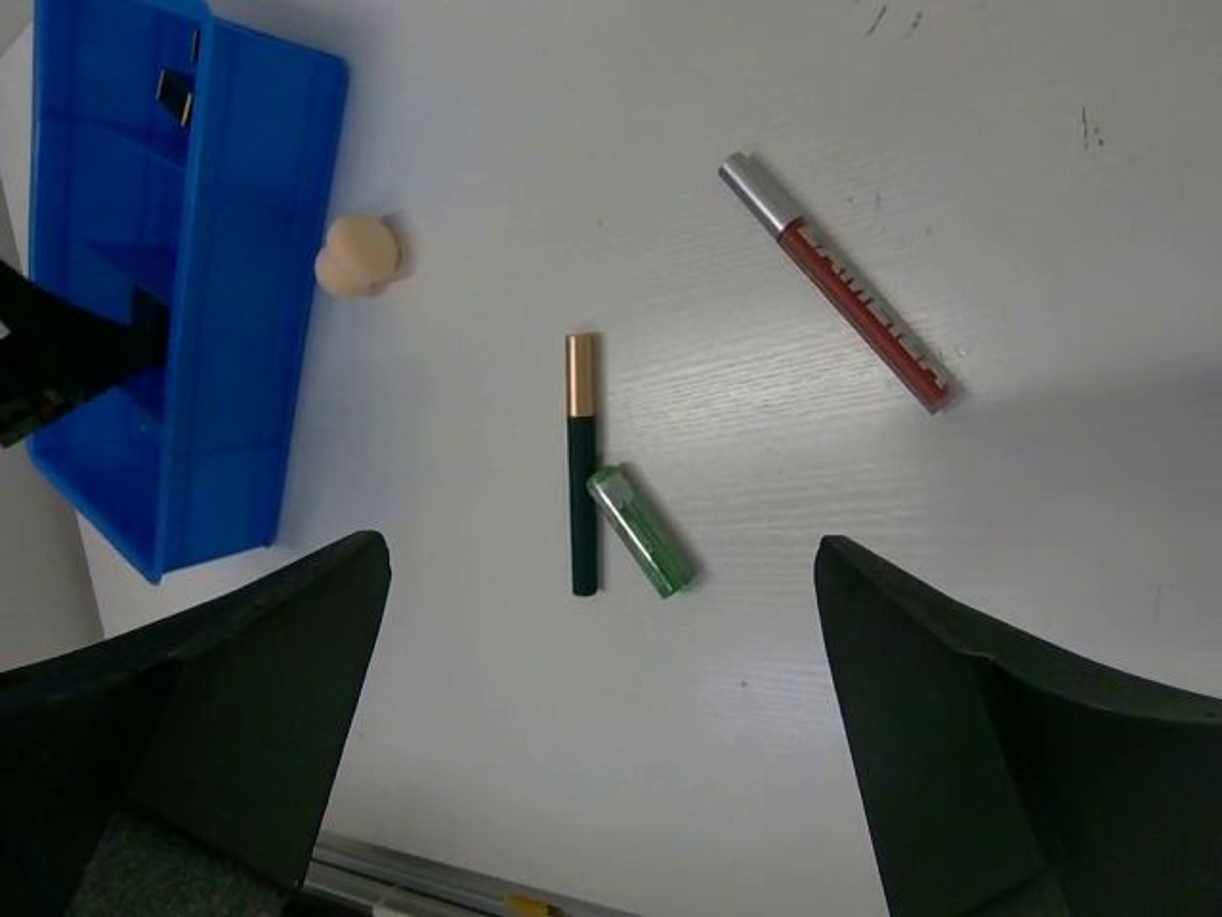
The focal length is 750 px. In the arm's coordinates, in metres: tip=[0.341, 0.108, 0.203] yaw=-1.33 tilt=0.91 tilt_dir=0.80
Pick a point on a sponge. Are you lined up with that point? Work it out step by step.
Sponge: at (358, 255)
Where the gripper would land if lowered vertically: (877, 449)
Offset right in the image ≈ -0.276 m
Offset up in the image ≈ 0.092 m
Image right, in the arm's axes = (cos(yaw), sin(yaw)) = (cos(-1.33), sin(-1.33)) = (0.238, -0.971)
Image up, in the arm's axes = (-sin(yaw), cos(yaw)) = (0.971, 0.238)
Move = offset right * image right + offset up * image up = -0.276 * (0.238, -0.971) + 0.092 * (0.971, 0.238) = (0.024, 0.290) m
Goal = tip + move = (0.341, 0.108) + (0.024, 0.290) = (0.365, 0.398) m
Length of the move = sqrt(0.024^2 + 0.290^2) = 0.291 m
Lined up (within 0.02 m)? 0.291 >= 0.02, so no
